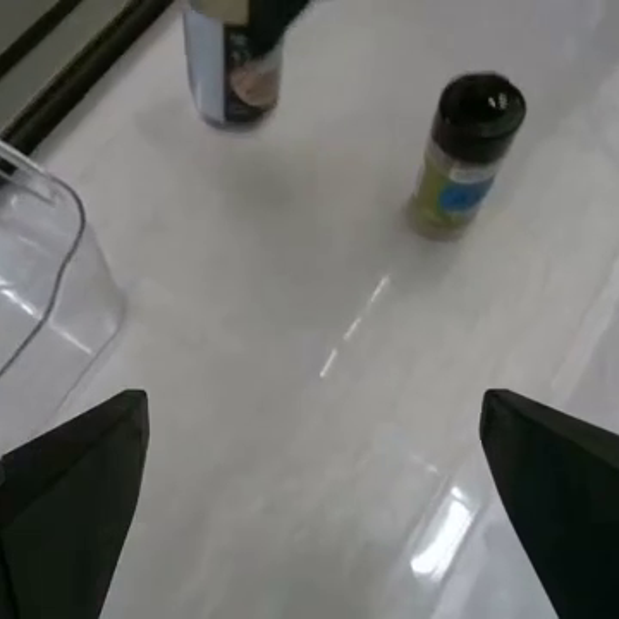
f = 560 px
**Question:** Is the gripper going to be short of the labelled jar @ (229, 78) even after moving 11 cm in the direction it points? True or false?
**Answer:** True.

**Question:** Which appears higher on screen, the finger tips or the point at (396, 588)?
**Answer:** The finger tips.

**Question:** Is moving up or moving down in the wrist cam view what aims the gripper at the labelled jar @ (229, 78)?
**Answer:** Up.

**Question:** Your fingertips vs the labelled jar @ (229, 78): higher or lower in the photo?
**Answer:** Lower.

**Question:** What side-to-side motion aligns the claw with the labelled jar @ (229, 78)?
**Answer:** Left 3.3 cm.

